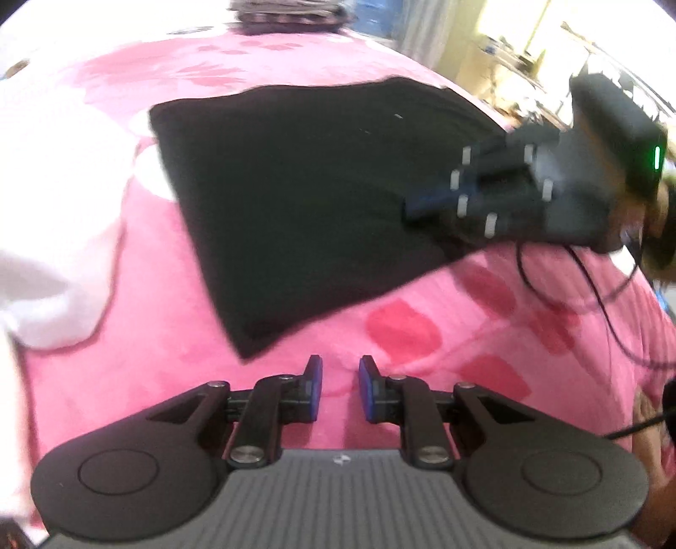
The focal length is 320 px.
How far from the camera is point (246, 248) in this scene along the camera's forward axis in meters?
0.20

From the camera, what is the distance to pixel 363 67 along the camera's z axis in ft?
1.48

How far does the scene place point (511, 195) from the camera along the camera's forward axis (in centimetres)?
18.5

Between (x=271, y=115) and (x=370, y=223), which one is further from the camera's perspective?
(x=271, y=115)

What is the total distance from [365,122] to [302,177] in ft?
0.43

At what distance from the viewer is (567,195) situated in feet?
0.53

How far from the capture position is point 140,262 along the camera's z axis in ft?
0.58

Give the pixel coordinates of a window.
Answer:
(515, 30)

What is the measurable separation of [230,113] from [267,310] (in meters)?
0.23

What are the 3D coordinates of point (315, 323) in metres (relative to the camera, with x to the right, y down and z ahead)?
(-0.014, 0.022, 0.188)

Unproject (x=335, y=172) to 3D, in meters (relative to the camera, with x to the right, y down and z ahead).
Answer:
(-0.004, -0.097, 0.257)

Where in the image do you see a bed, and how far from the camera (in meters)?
(126, 261), 0.174 meters

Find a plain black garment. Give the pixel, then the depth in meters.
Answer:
(305, 189), 0.239 meters

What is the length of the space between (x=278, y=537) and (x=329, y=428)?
0.400ft

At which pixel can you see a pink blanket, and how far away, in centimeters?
(422,330), 20.1 centimeters

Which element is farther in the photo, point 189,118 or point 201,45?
point 201,45

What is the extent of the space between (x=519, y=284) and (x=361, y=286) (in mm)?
147

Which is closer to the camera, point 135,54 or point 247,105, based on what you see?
point 247,105

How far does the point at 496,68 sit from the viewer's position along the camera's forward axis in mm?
1559

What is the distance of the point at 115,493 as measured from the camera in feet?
0.13

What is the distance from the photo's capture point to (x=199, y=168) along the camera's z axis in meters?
0.23
